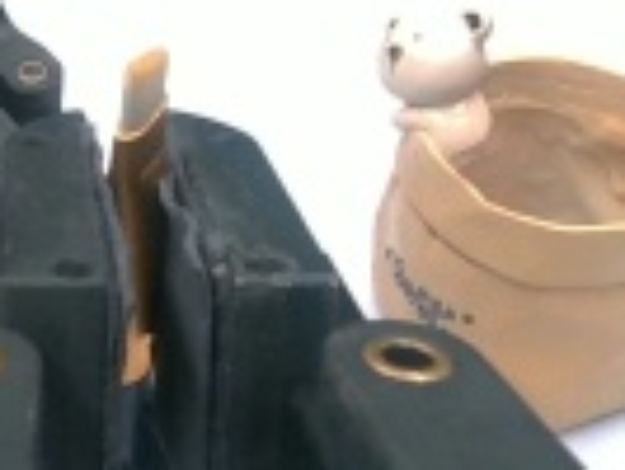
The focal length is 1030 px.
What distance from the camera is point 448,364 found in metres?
0.07

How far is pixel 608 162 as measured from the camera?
31.2cm

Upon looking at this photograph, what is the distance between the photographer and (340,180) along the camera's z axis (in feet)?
1.29

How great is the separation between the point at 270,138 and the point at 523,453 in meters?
0.35

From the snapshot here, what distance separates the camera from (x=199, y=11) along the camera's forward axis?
1.612ft

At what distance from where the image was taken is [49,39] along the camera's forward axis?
469 millimetres

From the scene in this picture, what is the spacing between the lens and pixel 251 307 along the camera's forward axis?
0.264ft

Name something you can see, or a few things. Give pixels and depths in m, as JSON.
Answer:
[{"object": "tan pot", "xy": [552, 242], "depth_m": 0.257}]

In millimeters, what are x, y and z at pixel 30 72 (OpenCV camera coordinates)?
(-46, -27, 164)

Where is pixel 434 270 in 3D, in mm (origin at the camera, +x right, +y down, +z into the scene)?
(30, 9, 287)

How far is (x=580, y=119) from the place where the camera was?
312 mm

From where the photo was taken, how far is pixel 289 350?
82mm
